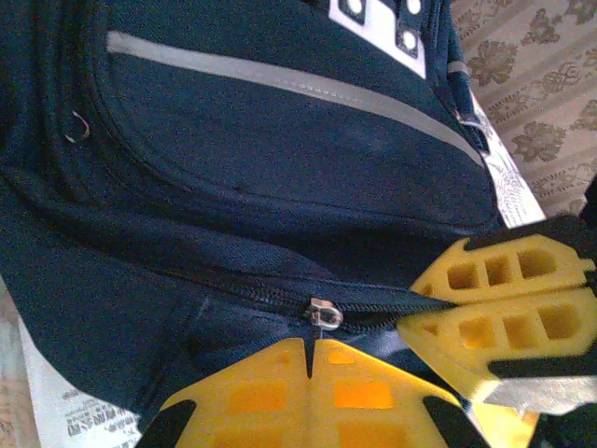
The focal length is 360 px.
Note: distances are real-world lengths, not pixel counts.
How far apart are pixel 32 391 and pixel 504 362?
0.19 m

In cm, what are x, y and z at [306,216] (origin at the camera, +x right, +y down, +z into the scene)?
(0.2, -0.4, 16.5)

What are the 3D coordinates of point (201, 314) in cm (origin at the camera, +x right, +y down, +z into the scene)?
(-3.4, 3.0, 12.2)

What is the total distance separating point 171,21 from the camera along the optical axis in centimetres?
16.6

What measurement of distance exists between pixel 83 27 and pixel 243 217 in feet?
0.33

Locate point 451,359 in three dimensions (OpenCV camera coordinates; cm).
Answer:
(5.0, 4.5, 12.0)

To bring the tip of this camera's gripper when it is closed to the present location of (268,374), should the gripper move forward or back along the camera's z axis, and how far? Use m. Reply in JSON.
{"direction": "back", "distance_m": 0.021}

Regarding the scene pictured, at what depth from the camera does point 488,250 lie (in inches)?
5.27

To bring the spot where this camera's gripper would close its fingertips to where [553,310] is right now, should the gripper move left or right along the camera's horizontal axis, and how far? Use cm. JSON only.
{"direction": "right", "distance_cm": 7.7}

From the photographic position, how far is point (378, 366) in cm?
7.5

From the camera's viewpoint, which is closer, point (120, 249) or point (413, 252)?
point (120, 249)

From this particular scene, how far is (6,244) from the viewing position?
126 millimetres

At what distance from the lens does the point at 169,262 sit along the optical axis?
0.420ft

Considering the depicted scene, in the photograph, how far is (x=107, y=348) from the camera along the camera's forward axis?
13.0 centimetres

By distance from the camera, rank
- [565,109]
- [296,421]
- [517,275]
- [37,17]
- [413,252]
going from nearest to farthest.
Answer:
[296,421] → [517,275] → [37,17] → [413,252] → [565,109]

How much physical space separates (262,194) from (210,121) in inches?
1.57

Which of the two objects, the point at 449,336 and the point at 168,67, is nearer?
the point at 449,336

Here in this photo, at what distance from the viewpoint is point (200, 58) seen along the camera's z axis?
0.17 meters

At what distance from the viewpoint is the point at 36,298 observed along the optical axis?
0.420 ft

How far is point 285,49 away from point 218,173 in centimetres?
9.5

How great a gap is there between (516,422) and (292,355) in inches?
13.74

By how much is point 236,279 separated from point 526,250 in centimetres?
10.1

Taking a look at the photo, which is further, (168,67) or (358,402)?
(168,67)

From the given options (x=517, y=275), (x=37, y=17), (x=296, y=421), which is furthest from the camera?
(x=37, y=17)

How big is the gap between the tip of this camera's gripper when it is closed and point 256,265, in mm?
44

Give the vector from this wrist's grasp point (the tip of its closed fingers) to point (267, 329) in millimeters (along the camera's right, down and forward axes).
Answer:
(-14, 2, 32)

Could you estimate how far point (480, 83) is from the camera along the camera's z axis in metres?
0.57
